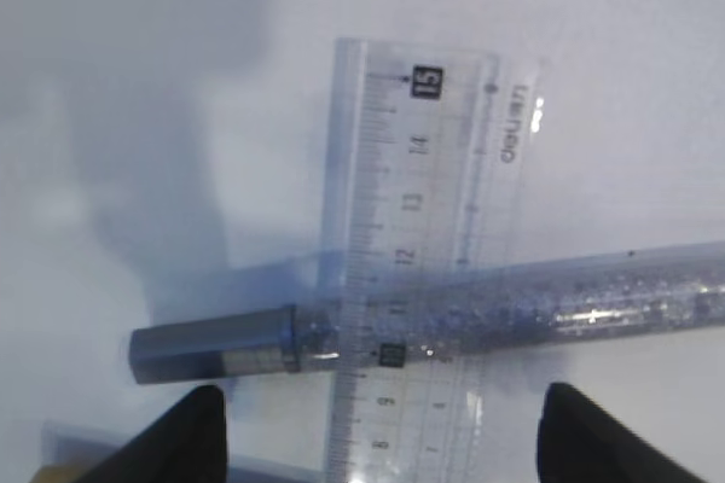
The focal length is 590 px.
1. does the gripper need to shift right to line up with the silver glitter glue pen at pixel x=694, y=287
Yes
